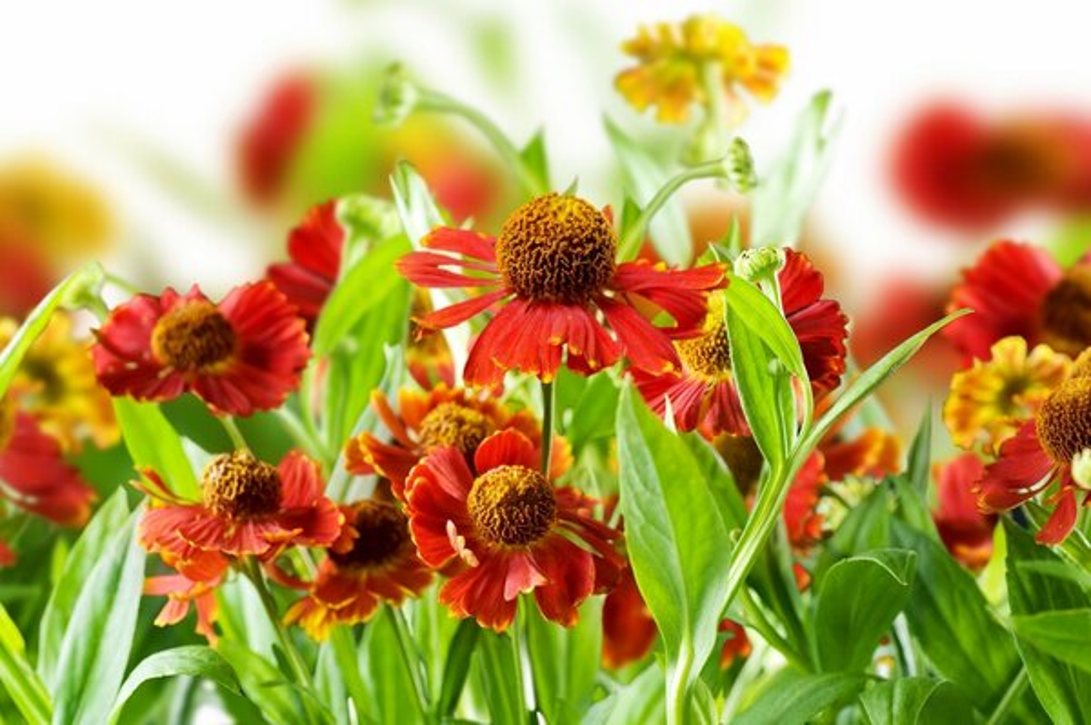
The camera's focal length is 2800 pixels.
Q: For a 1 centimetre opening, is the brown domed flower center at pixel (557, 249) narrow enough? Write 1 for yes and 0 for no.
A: 0
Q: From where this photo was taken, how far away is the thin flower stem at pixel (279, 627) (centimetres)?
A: It's roughly 52.6 centimetres from the lens.
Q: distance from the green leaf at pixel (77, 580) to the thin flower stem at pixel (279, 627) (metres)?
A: It comes to 0.080 metres.
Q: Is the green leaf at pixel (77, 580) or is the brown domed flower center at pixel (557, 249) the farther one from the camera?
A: The green leaf sits farther back.
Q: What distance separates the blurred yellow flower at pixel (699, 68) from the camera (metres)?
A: About 0.657 metres.
